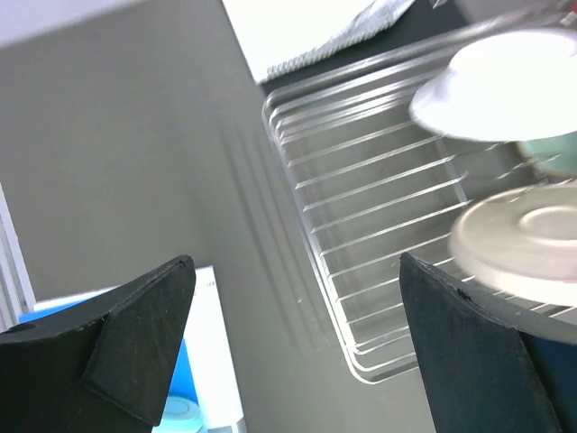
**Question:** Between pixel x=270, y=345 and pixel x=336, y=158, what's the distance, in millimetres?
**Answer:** They're about 257 mm apart.

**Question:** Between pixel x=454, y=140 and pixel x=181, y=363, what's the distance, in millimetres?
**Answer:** They're about 458 mm apart.

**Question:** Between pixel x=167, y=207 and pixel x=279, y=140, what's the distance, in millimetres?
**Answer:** They're about 173 mm apart.

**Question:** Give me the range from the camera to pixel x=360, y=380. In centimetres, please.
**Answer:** 44.1 cm.

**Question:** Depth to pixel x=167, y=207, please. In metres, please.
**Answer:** Close to 0.462 m.

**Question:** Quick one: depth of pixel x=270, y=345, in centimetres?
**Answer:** Roughly 44.4 cm from the viewpoint.

